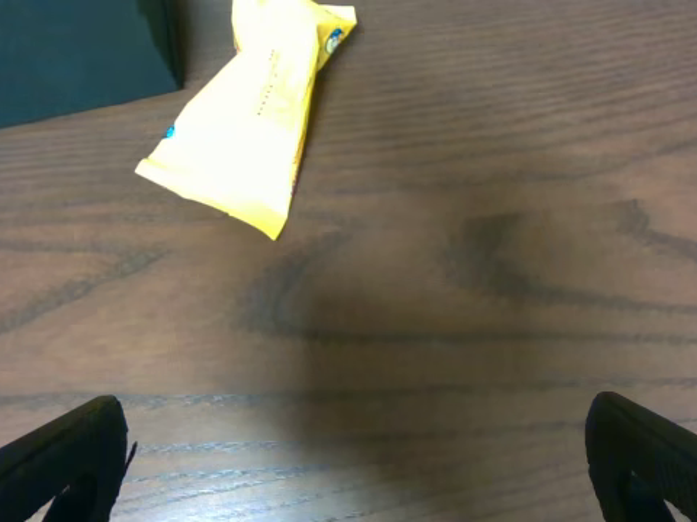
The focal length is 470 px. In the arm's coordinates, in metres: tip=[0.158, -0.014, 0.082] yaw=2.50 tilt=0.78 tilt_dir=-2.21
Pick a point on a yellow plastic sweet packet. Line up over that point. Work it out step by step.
Yellow plastic sweet packet: pixel (225, 158)
Spot straight below the gripper: (350, 433)
Offset right in the image ≈ -0.055 m
Offset up in the image ≈ 0.112 m
Image right, in the arm's axes = (cos(yaw), sin(yaw)) = (cos(2.50), sin(2.50)) = (-0.801, 0.598)
Image up, in the arm's axes = (-sin(yaw), cos(yaw)) = (-0.598, -0.801)
Move = offset right × image right + offset up × image up = -0.055 × (-0.801, 0.598) + 0.112 × (-0.598, -0.801) = (-0.023, -0.123) m
Goal = tip + move = (0.158, -0.014) + (-0.023, -0.123) = (0.135, -0.137) m
Distance to move = √((-0.023)² + (-0.123)²) = 0.125 m
Lined up before the move (within 0.02 m)? 0.125 ≥ 0.02, so no
